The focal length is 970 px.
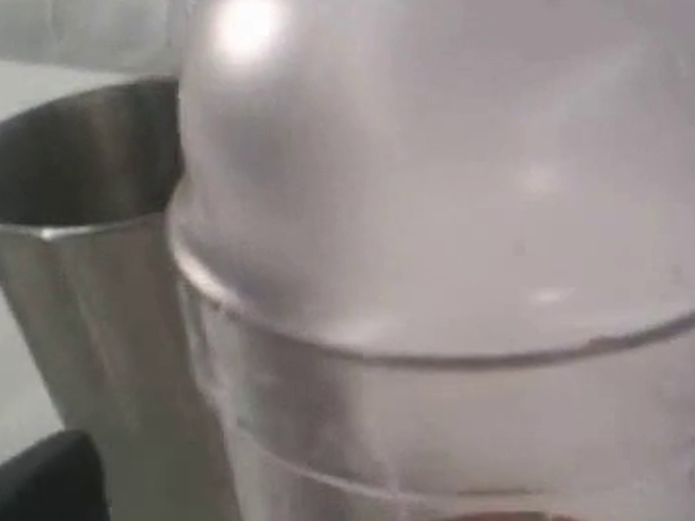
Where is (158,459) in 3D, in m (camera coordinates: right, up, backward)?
(-0.048, -0.051, -0.255)

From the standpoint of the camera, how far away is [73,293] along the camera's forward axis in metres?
0.226

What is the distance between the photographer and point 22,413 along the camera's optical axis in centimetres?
36.4

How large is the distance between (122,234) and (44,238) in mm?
18

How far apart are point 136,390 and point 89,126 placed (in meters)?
0.081

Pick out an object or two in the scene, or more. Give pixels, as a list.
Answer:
- measuring cup (497, 474)
- cap (485, 120)

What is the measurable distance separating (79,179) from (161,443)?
7.9 centimetres

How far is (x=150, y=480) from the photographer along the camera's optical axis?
0.260 meters

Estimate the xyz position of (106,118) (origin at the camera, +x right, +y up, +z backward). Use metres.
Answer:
(-0.067, 0.039, -0.282)

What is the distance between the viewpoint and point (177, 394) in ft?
0.793

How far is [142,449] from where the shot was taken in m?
0.254

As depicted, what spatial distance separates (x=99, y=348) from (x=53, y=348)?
1.4 cm

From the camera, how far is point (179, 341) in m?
0.232

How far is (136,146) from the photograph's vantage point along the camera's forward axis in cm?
28.6

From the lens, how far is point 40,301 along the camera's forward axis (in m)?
0.232
